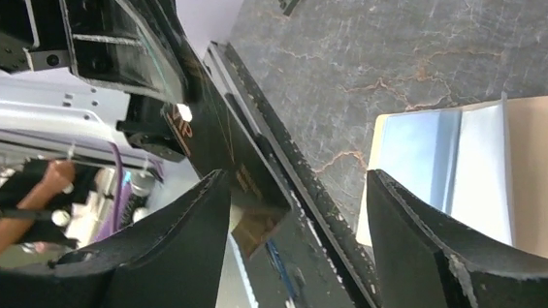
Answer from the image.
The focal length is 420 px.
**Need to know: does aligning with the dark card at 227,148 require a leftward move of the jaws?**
yep

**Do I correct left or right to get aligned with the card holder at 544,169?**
For the card holder at 544,169, it's right.

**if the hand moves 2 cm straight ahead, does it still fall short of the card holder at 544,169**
yep

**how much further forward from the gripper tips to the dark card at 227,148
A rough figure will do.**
Approximately 2 cm.

